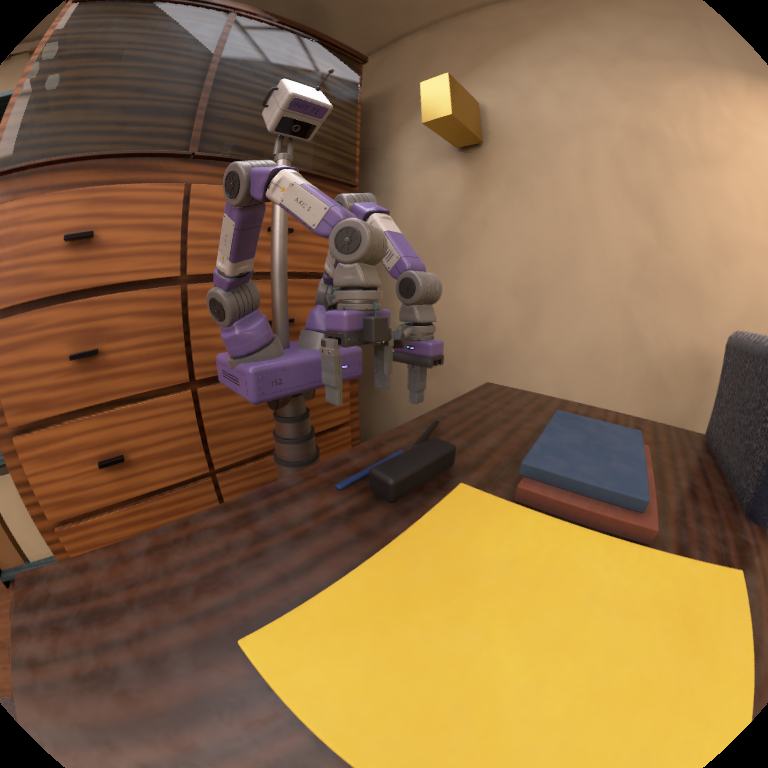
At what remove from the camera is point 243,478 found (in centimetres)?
107.7

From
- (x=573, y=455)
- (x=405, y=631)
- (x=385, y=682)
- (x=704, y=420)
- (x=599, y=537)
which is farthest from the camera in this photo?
(x=704, y=420)

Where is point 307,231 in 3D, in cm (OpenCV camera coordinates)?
(-30.5, -60.8, 107.0)

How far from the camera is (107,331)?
618 millimetres

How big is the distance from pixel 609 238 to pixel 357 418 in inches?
56.52

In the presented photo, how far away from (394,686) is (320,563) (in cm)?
19.3

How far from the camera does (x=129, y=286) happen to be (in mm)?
658

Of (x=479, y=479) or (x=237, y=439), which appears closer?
(x=479, y=479)

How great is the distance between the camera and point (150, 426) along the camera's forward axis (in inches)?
30.43

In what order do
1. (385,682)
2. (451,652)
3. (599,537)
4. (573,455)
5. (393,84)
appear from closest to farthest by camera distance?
(385,682) < (451,652) < (599,537) < (573,455) < (393,84)

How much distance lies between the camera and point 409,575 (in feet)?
1.002

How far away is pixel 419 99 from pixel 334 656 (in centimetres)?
212.8

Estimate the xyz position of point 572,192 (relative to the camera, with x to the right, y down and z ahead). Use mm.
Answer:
(763, -775, 876)

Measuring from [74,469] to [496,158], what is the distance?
204.2cm

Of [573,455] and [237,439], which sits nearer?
[573,455]

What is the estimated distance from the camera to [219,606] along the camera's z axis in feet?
0.803

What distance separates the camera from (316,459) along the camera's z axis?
37.85 inches

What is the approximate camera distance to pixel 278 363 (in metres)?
0.718

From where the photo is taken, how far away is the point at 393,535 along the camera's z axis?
39.1 centimetres

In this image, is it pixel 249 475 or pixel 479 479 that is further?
pixel 249 475

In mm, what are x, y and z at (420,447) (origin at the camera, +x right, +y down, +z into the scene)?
(68, 118, 546)

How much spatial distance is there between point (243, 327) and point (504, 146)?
1336 mm

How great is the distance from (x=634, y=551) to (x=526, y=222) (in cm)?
123.4
